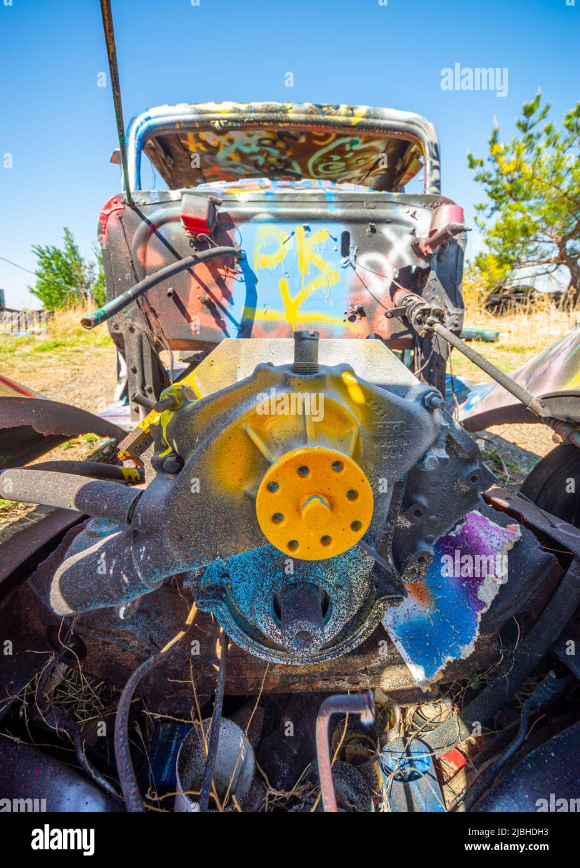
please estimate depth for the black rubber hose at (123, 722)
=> 53.0cm.
